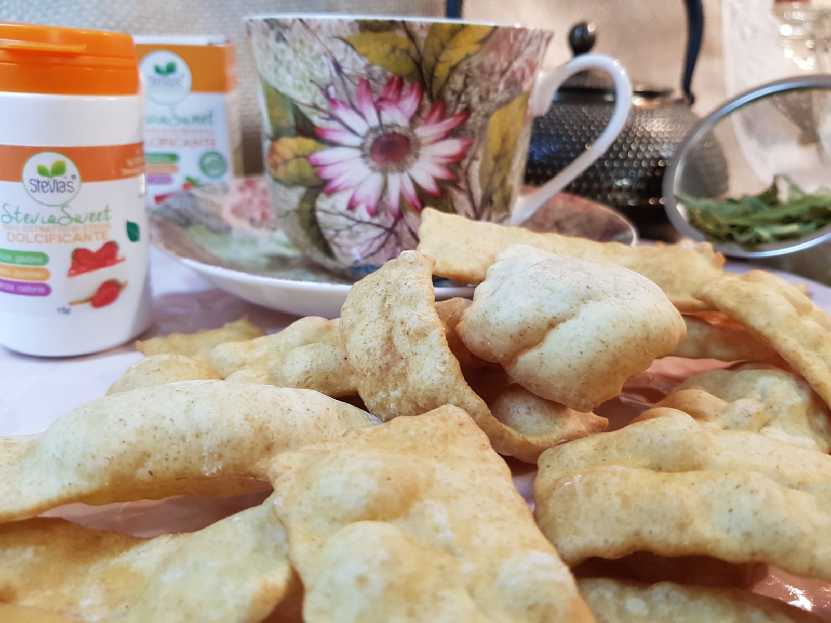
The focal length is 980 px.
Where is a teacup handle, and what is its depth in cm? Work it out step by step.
Position in the image: (596, 147)
Edges: (521, 224), (606, 56)
Size in the image = sqrt((606 - 521)**2 + (224 - 56)**2) = 188 px
Physical size ~ 6.1 cm
Distance from the camera = focal length * physical size / size in the image = 980 * 6.1 / 188 = 31.8 cm
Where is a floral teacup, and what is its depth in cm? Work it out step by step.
Position in the image: (402, 128)
Edges: (266, 145), (628, 98)
Size in the image = sqrt((628 - 266)**2 + (145 - 98)**2) = 365 px
Physical size ~ 10.9 cm
Distance from the camera = focal length * physical size / size in the image = 980 * 10.9 / 365 = 29.3 cm
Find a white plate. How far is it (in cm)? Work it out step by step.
Position in the image: (294, 290)
Edges: (182, 262), (469, 297)
Size in the image = sqrt((469 - 182)**2 + (297 - 262)**2) = 289 px
Physical size ~ 8.1 cm
Distance from the camera = focal length * physical size / size in the image = 980 * 8.1 / 289 = 27.5 cm
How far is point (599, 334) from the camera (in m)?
0.21
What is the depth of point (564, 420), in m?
0.22
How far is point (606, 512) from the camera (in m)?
0.19
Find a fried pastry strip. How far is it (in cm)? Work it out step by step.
Position in the image: (490, 240)
Edges: (420, 238), (720, 272)
Size in the image = sqrt((720 - 420)**2 + (272 - 238)**2) = 302 px
Physical size ~ 8.0 cm
Distance from the camera = focal length * physical size / size in the image = 980 * 8.0 / 302 = 26.0 cm
